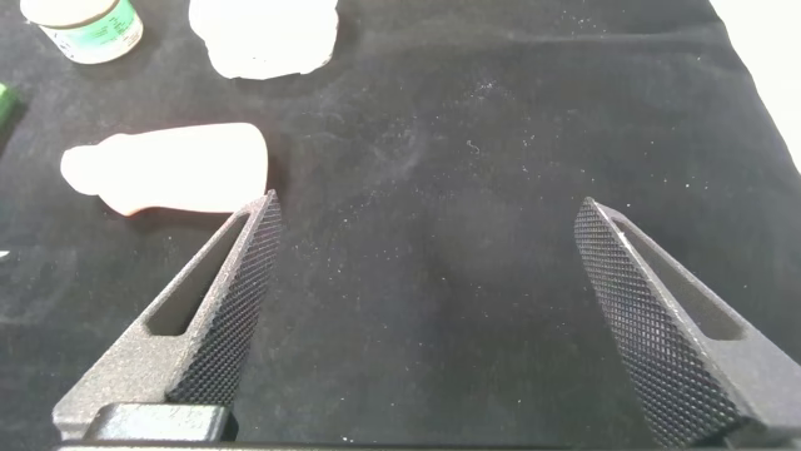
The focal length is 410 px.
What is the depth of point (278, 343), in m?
0.209
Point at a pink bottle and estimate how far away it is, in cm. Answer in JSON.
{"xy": [169, 167], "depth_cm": 22.7}
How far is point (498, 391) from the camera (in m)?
0.197
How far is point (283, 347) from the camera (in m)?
0.208
